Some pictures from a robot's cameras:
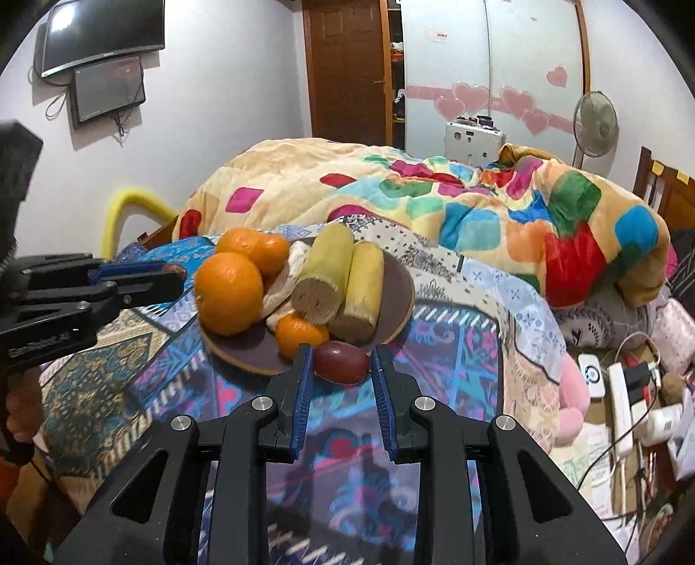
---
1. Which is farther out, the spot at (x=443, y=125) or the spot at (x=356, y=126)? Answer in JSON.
{"estimate": "spot at (x=356, y=126)"}
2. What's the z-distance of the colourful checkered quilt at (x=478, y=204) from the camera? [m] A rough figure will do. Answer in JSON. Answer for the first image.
{"estimate_m": 0.50}
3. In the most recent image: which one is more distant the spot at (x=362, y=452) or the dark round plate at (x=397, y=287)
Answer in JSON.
{"estimate": "dark round plate at (x=397, y=287)"}
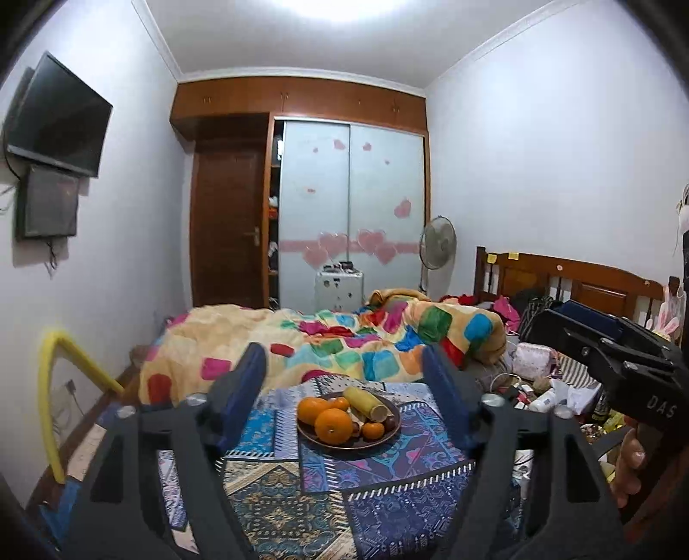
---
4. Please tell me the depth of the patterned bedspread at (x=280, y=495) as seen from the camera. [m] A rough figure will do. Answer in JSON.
{"estimate_m": 0.27}
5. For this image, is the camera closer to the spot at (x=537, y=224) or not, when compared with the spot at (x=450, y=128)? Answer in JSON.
{"estimate": true}
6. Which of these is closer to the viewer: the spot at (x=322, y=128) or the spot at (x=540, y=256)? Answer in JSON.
{"estimate": "spot at (x=540, y=256)"}
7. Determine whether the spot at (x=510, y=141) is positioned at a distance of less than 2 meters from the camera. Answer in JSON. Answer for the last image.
{"estimate": true}
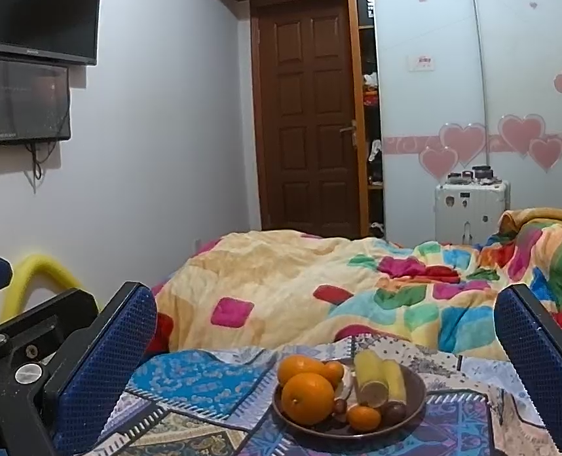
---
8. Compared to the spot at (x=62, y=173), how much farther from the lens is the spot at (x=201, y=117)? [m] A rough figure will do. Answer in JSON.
{"estimate_m": 1.06}
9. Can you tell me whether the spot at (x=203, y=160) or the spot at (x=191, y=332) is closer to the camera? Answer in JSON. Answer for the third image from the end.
{"estimate": "spot at (x=191, y=332)"}
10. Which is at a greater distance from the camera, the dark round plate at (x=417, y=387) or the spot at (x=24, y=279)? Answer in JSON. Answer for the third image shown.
{"estimate": "spot at (x=24, y=279)"}
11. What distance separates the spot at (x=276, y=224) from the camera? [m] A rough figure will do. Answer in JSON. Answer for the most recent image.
{"estimate_m": 3.26}
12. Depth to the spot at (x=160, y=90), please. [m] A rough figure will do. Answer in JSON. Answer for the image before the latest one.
{"estimate_m": 1.40}
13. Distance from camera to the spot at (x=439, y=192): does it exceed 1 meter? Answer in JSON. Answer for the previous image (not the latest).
{"estimate": true}
